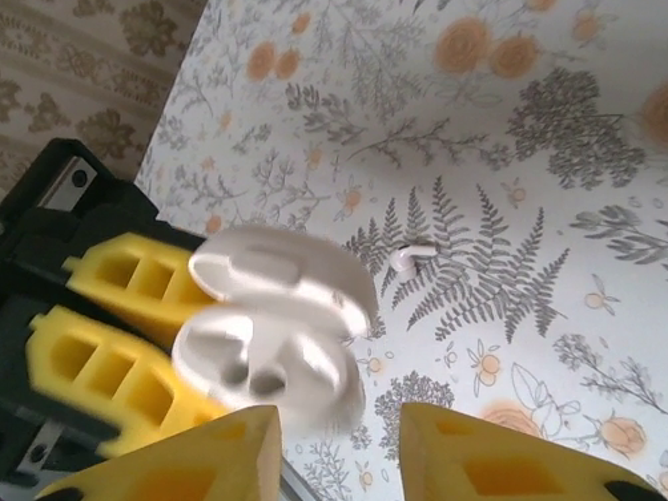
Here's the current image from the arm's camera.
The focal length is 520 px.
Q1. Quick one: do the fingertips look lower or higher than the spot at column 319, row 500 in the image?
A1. higher

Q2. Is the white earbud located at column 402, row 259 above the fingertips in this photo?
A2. yes

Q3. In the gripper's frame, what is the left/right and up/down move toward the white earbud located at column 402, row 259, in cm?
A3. right 4.6, down 9.1

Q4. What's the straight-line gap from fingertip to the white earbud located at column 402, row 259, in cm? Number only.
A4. 25.3

